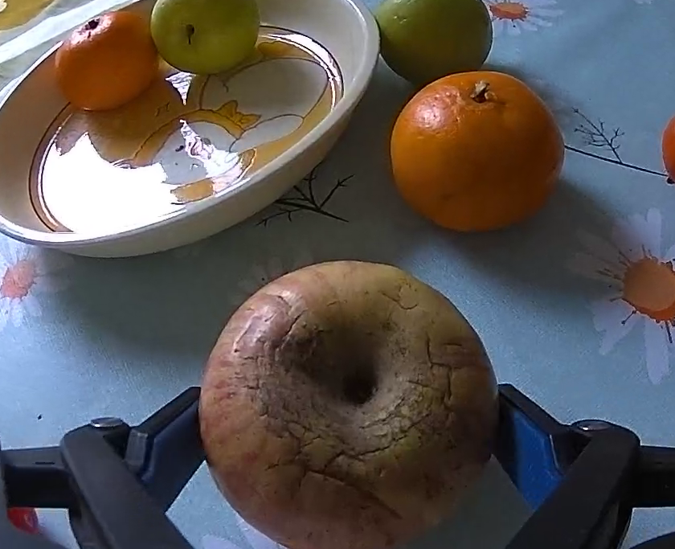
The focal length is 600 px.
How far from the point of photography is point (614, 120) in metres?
0.241

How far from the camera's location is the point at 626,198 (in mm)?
214

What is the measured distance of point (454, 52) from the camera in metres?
0.244

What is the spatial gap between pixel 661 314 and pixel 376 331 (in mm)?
116

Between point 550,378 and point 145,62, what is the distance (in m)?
0.237

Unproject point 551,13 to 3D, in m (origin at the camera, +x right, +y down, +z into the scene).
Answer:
(0.119, -0.146, 0.298)

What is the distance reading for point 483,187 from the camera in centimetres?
18.8

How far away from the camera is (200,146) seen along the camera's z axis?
261 millimetres

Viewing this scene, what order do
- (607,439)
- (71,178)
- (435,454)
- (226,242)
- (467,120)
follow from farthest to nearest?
(71,178) → (226,242) → (467,120) → (435,454) → (607,439)

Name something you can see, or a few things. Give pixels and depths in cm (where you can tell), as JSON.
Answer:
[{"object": "green fruit", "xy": [205, 22], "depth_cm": 26.4}, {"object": "bowl", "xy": [311, 124]}, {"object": "wrinkled apple", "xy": [350, 408], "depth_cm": 12.0}]

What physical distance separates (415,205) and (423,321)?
0.084m

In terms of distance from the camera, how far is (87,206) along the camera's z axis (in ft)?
0.822

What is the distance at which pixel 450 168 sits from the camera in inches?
7.40

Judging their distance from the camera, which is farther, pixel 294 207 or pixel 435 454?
pixel 294 207

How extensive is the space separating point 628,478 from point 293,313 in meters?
0.074

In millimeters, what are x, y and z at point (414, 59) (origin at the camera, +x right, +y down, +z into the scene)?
(33, -93, 247)

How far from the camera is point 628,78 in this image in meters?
0.256

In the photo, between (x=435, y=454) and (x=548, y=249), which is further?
(x=548, y=249)
